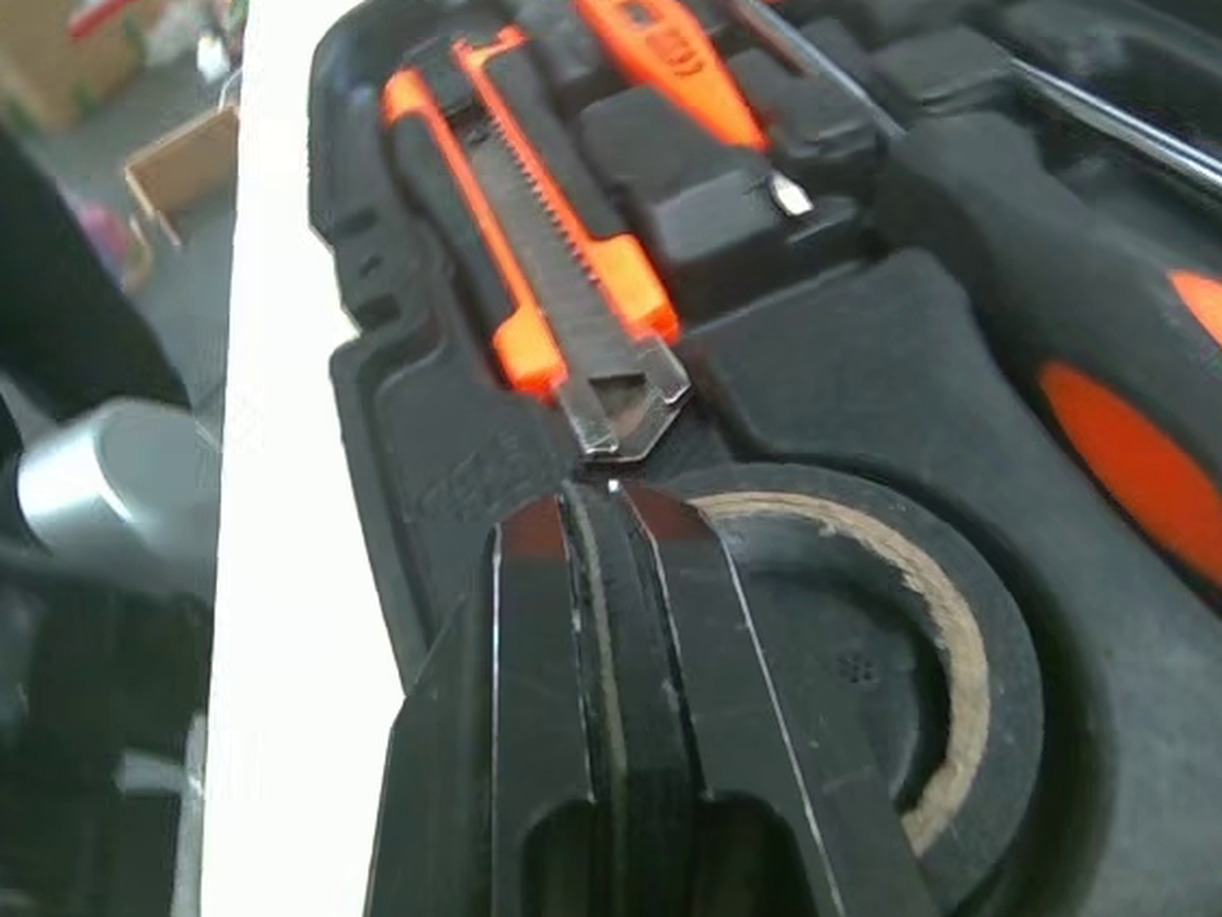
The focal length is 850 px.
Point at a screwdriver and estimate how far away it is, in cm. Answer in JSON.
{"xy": [1116, 330], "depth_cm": 9.6}
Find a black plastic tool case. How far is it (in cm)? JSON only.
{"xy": [852, 365], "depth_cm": 11.2}
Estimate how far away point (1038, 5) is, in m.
0.147
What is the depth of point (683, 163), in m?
0.151
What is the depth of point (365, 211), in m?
0.163
